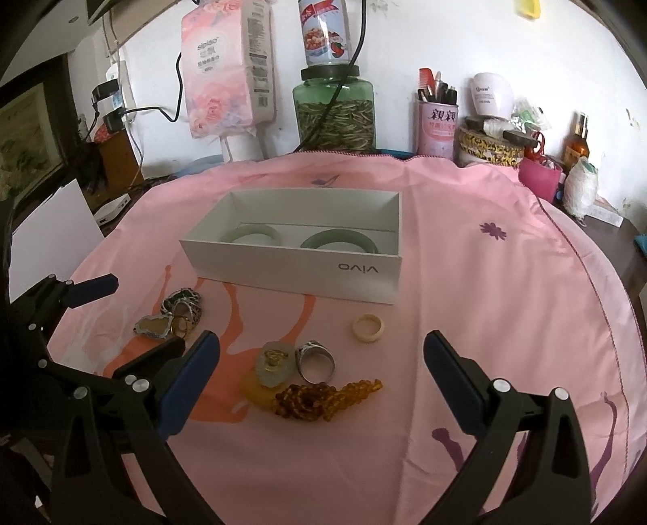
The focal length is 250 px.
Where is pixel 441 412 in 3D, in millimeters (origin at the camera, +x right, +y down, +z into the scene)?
(70, 87, 114)

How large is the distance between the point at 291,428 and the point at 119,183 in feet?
2.68

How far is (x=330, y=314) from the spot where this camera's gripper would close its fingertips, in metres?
0.05

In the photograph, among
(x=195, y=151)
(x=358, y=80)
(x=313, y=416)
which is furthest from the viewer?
(x=195, y=151)

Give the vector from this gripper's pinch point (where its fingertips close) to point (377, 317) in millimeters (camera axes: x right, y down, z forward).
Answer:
(38, 1, 39)

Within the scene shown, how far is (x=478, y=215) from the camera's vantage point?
0.25 metres

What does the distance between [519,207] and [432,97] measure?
0.636 feet

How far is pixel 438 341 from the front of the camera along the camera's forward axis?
0.303 ft

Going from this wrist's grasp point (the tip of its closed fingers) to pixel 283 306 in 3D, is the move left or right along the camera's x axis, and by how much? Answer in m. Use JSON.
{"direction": "left", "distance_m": 0.031}

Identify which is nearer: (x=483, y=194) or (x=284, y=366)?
(x=284, y=366)

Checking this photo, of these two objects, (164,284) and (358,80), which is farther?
(358,80)

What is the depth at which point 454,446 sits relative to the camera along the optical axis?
3.79 inches

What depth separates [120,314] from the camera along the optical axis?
0.20 metres

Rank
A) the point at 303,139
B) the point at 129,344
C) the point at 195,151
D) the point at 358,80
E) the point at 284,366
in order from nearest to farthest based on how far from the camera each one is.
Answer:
the point at 284,366
the point at 129,344
the point at 358,80
the point at 303,139
the point at 195,151

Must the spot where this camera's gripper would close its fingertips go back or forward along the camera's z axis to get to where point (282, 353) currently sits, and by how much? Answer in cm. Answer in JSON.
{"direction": "forward", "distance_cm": 2.2}

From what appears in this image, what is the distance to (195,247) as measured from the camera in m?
0.20

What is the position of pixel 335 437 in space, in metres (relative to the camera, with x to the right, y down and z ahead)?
(0.008, 0.097, 0.114)

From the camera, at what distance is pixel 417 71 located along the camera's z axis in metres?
0.28

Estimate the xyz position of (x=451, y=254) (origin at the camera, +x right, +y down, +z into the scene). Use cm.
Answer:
(12.2, -0.9, 21.0)

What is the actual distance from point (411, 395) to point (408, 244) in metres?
0.14

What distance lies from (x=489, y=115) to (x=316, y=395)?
392mm

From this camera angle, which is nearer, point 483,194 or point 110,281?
point 110,281

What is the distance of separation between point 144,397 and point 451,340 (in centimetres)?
17.3

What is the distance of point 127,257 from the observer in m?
0.27

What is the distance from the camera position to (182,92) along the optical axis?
13.42 inches

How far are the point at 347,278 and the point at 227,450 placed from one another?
0.14 metres

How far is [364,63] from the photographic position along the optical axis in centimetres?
29.7
